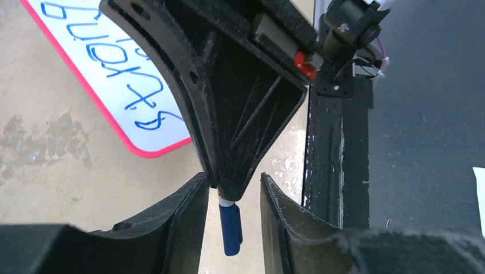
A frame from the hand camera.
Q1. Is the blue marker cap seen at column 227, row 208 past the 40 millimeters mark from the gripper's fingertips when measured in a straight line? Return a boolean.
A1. False

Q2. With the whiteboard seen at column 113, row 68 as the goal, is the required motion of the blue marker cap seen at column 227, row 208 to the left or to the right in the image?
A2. Left

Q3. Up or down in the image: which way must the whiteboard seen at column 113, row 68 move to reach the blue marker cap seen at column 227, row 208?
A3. Down

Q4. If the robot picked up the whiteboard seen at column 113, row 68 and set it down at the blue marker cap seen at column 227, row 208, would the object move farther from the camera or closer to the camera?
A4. Closer

